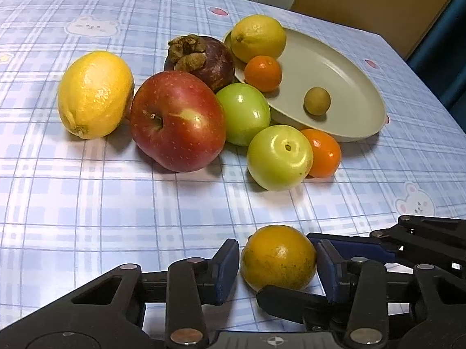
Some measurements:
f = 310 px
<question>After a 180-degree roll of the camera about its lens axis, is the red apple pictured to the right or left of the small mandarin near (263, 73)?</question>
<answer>Right.</answer>
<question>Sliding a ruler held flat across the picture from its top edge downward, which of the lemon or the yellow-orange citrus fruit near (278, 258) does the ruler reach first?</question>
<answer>The lemon.</answer>
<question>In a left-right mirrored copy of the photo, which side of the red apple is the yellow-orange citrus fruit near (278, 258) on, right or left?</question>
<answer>Left.</answer>
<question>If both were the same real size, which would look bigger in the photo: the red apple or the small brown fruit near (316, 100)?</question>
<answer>The red apple.</answer>
